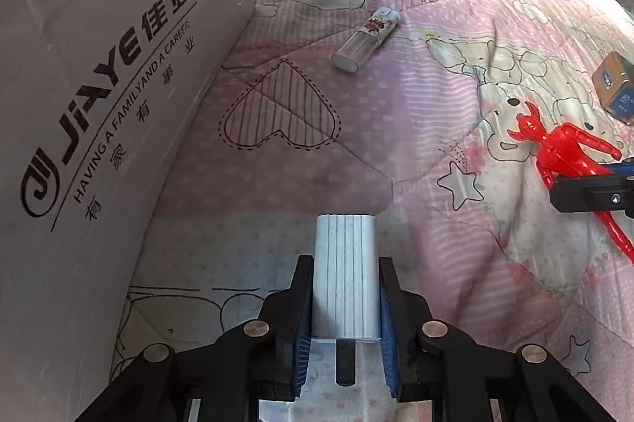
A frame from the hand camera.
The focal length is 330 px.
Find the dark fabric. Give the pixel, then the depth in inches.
I don't see any dark fabric in this image.
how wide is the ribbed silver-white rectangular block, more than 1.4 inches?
no
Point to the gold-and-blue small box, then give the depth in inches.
(620, 88), 8.8 inches
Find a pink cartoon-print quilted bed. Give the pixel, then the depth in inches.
(355, 117), 7.1 inches
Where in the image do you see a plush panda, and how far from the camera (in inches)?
This image doesn't seem to have a plush panda in it.
